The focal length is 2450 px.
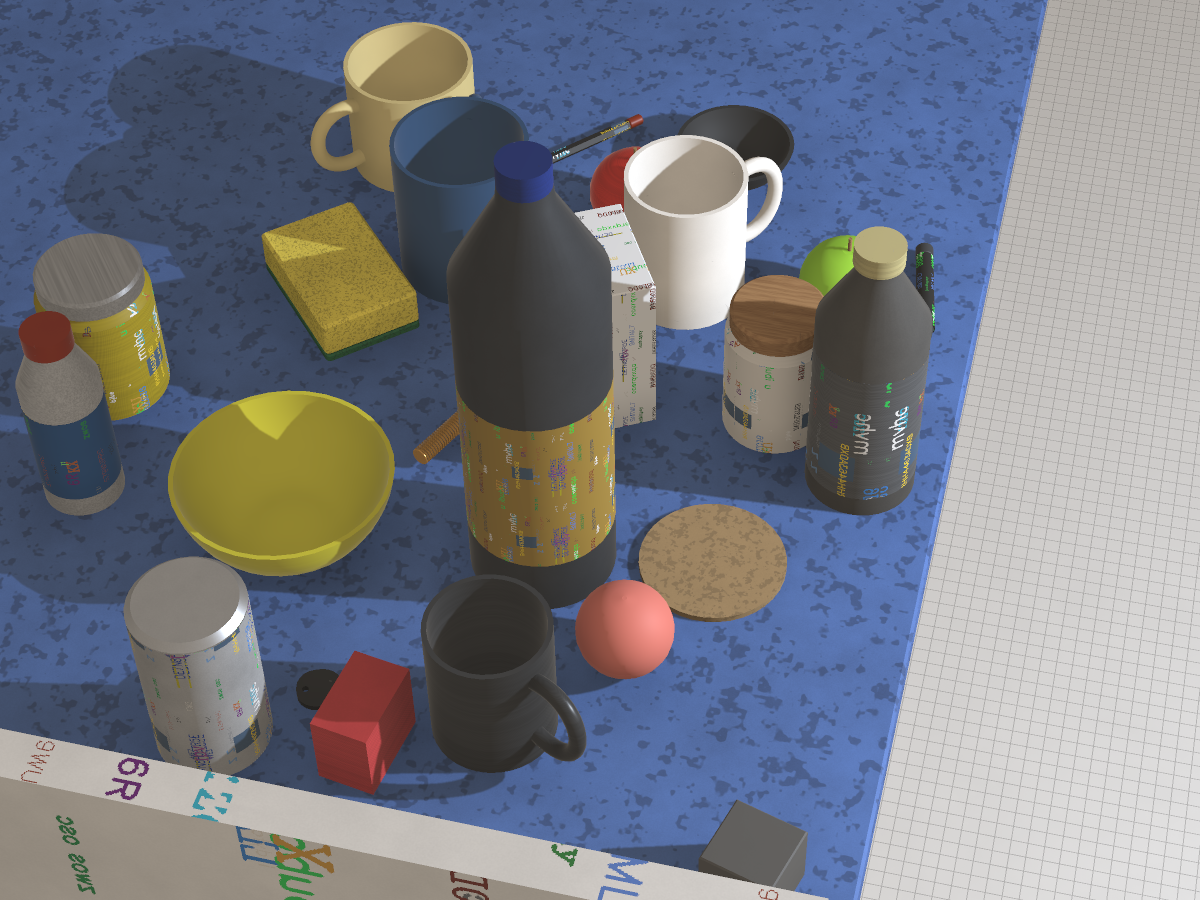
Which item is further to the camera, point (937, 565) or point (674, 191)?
point (937, 565)

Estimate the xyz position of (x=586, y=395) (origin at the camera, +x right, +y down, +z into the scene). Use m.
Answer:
(-0.007, -0.030, 1.328)

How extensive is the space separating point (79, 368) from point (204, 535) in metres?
0.123

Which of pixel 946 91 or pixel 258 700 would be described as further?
pixel 946 91

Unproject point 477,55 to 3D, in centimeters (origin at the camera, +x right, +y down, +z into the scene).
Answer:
(-9.0, -28.9, 179.7)

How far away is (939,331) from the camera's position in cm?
159.7

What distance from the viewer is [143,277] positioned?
1505 millimetres

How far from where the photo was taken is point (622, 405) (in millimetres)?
1530

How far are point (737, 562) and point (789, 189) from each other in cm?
34.0

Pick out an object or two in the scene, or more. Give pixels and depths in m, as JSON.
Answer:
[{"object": "bottle", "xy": [535, 385], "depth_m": 1.306}, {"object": "sponge", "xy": [340, 281], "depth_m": 1.591}]

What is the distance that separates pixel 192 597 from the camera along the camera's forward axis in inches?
51.21

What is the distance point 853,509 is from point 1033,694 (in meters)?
0.873

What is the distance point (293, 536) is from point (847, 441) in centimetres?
33.8

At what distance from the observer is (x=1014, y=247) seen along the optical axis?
106.79 inches

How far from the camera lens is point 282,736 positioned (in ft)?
4.556

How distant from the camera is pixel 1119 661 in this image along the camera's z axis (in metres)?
2.326

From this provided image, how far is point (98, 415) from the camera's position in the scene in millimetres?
1457

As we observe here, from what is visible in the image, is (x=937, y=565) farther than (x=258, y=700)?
Yes
